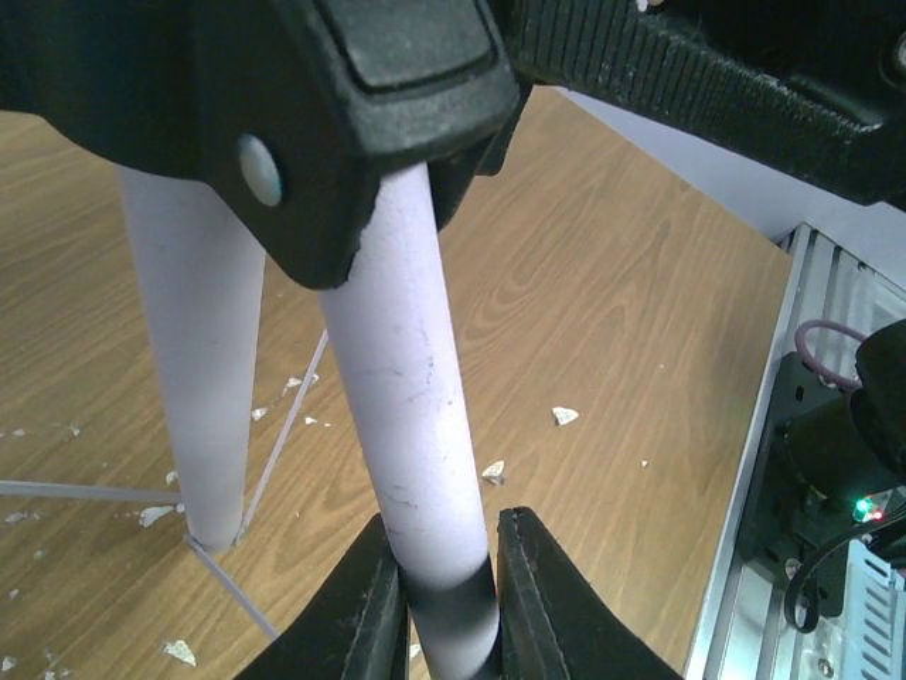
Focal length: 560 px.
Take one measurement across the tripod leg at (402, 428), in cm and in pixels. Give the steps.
Actual span ~ 1.3 cm
Endpoints: (358, 436), (466, 418)
Span in pixels = sqrt((466 - 358)**2 + (436 - 418)**2) = 109 px
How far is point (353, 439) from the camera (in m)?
0.296
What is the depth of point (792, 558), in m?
0.344
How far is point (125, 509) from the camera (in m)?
0.244
